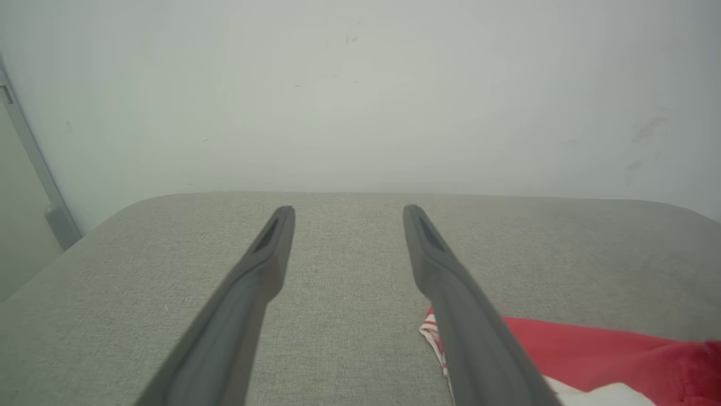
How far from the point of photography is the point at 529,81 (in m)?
0.585

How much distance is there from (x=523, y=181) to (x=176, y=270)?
748mm

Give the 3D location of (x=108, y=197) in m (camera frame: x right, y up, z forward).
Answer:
(-0.632, -0.013, 0.679)

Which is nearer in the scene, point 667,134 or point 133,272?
point 133,272

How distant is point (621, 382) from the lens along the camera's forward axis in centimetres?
20.8

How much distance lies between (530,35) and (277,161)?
596 mm

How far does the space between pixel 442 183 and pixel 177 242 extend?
0.564m

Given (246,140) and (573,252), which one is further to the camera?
(246,140)

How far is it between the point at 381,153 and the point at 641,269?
478mm

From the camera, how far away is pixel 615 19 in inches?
20.94

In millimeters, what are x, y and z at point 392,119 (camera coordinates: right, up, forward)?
(74, 160, 613)

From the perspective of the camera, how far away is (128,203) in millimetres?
689

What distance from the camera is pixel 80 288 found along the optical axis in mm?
286

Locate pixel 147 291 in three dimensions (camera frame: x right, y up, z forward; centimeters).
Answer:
(-22.1, -10.3, 28.2)

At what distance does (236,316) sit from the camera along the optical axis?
6.4cm

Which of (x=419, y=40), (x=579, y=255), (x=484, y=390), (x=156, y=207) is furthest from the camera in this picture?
(x=419, y=40)

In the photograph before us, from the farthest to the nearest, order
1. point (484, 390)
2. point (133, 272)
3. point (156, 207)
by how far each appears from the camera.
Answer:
point (156, 207)
point (133, 272)
point (484, 390)

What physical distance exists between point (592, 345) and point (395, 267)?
194 mm

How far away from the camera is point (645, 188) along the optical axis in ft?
2.389

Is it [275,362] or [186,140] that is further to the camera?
[186,140]

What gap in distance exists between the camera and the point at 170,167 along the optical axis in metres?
0.649

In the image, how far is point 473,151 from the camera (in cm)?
65.7

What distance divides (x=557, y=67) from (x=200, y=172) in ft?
2.726
